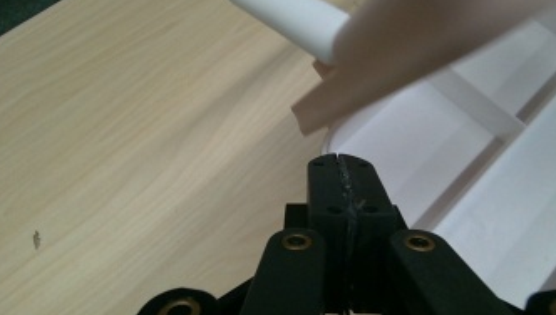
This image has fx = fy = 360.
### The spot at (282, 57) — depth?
The distance between the camera and the spot at (282, 57) comes out to 38.6 centimeters.

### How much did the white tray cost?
The photo can't show what the white tray cost.

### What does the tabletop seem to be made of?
It seems to be made of light-coloured wood or a wood-look laminate.

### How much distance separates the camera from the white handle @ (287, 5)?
From the lens, the white handle @ (287, 5) is about 14.3 centimeters away.

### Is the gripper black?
Yes, it's black.

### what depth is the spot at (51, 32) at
The distance from the camera to the spot at (51, 32) is 40.7 centimeters.

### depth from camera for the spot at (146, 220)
The camera is separated from the spot at (146, 220) by 32.3 centimeters.

